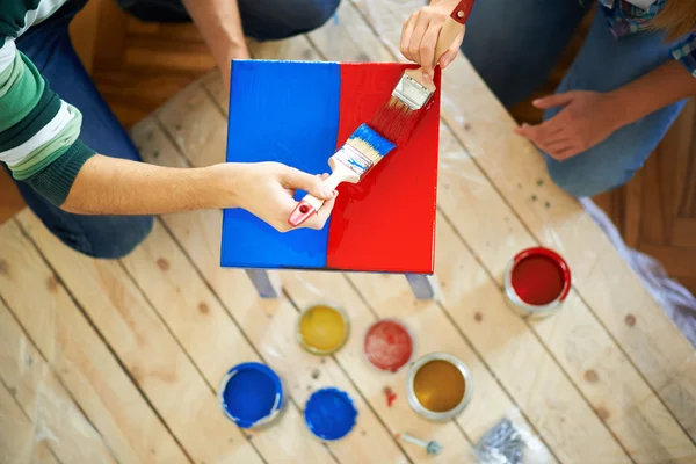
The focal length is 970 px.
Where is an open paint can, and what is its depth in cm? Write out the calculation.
Pixel: (537, 282)
Edges: (524, 314), (549, 249)
Size in pixels = sqrt((549 - 524)**2 + (314 - 249)**2) = 70 px
Physical size ~ 11.6 cm
Distance from the camera = focal length * physical size / size in pixels = 970 * 11.6 / 70 = 160.7 cm
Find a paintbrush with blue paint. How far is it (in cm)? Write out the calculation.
Pixel: (347, 167)
Edges: (290, 224), (379, 135)
Size in pixels = sqrt((379 - 290)**2 + (224 - 135)**2) = 126 px
Physical size ~ 16.8 cm
Distance from the camera = focal length * physical size / size in pixels = 970 * 16.8 / 126 = 129.3 cm
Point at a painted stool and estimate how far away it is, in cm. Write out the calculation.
Pixel: (306, 144)
Edges: (262, 60), (418, 297)
Size in pixels = sqrt((418 - 262)**2 + (297 - 60)**2) = 284 px
Physical size ~ 39.9 cm
Distance from the camera = focal length * physical size / size in pixels = 970 * 39.9 / 284 = 136.3 cm
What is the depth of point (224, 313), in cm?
169.1
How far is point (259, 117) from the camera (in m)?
1.389
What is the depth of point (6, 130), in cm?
124.3
